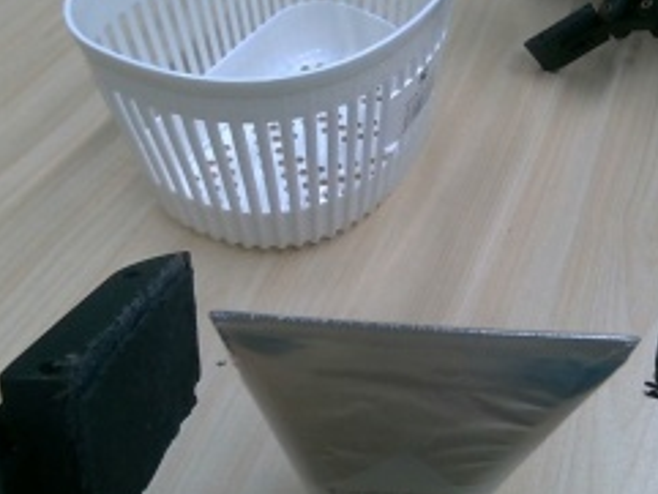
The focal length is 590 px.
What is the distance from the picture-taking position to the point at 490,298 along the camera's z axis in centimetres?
24.9

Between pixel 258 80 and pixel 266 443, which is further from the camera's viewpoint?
pixel 266 443

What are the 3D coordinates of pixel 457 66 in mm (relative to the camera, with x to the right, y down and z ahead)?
(74, -104, 336)

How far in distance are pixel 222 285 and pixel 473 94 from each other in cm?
17.3

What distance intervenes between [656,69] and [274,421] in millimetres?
330

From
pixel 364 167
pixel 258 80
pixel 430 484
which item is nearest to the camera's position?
pixel 430 484

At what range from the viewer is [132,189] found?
29.0 centimetres

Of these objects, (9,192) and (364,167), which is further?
(9,192)

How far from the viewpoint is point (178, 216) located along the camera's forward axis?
264 millimetres

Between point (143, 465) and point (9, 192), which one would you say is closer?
point (143, 465)

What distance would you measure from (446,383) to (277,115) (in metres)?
0.123

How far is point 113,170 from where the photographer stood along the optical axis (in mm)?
297

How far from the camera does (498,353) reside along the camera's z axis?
3.36 inches

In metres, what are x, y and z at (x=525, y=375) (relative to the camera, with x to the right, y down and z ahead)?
(0.030, 0.020, 0.088)

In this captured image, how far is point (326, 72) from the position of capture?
0.182m

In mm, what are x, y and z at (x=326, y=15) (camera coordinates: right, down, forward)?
(-1, -126, 323)

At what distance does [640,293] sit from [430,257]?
9.3 cm

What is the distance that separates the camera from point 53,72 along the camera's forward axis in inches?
13.39

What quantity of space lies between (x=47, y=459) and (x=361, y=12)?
292mm

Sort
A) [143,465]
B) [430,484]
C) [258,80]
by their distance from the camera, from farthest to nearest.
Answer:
[258,80], [430,484], [143,465]

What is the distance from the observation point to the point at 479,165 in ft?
0.959

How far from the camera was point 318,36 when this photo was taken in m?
0.332

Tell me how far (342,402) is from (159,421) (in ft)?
0.094
